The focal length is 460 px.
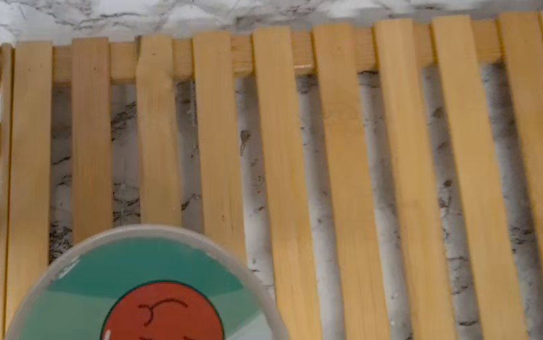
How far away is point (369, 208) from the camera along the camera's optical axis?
23.7cm

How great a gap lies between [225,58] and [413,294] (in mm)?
139

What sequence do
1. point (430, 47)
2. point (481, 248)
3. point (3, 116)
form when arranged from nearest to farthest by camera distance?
point (3, 116), point (481, 248), point (430, 47)

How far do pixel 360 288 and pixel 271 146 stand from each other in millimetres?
75

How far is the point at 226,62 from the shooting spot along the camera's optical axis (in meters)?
0.24

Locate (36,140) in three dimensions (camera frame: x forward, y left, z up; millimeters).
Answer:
(211, 118, 14)

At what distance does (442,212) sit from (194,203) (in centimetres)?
12.5

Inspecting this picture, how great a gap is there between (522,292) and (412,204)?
0.07 m

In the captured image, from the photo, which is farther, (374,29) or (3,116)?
(374,29)

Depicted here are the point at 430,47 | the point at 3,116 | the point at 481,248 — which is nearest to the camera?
the point at 3,116

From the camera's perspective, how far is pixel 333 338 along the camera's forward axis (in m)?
0.24

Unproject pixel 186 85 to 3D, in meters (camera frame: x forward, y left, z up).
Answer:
(0.248, 0.048, 0.043)

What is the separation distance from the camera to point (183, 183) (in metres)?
0.23

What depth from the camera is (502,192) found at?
256 mm

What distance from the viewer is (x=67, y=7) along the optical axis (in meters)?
0.25

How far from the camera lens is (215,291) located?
0.425 ft

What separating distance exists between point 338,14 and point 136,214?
157 mm

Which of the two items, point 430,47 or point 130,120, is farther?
point 430,47

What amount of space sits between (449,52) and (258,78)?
0.10m

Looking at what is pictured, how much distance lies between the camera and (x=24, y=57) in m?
0.22

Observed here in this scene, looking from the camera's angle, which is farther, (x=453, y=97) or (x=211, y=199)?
(x=453, y=97)

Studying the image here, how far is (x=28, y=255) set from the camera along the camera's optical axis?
0.20m

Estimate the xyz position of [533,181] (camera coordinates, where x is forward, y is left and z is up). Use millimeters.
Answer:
(254, -120, -6)
